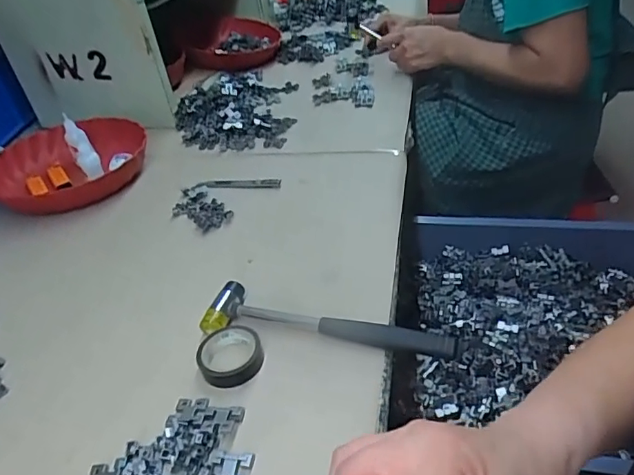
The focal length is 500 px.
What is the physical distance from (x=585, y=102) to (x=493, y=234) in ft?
1.129

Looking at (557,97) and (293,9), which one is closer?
(557,97)

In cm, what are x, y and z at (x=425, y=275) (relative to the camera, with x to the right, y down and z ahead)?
(18.6, 6.4, 85.5)

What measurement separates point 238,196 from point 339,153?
0.178m

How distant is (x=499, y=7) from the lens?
847 millimetres

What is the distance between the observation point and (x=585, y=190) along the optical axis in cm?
100.2

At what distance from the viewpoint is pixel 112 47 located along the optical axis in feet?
2.983

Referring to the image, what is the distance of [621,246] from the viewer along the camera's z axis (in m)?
0.779

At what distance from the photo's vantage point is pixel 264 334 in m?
0.498

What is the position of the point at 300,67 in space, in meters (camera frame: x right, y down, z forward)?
(-0.036, -0.389, 1.154)

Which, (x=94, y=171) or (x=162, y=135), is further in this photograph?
(x=162, y=135)

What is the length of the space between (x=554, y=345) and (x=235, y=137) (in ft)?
1.982

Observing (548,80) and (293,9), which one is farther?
(293,9)

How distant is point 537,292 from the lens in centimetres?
77.8

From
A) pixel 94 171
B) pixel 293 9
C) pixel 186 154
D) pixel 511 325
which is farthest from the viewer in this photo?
pixel 293 9

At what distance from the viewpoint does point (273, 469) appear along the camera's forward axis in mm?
402

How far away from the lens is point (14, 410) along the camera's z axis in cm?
48.9

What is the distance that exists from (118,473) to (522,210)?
0.893m

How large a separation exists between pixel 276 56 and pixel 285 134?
47.9 cm

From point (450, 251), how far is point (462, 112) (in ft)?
0.917

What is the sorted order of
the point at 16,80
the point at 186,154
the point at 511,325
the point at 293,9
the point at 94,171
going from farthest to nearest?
the point at 293,9 → the point at 16,80 → the point at 186,154 → the point at 94,171 → the point at 511,325

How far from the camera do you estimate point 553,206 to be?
3.406 ft

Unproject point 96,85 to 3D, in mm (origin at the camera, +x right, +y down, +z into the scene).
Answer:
(-414, -288, 966)
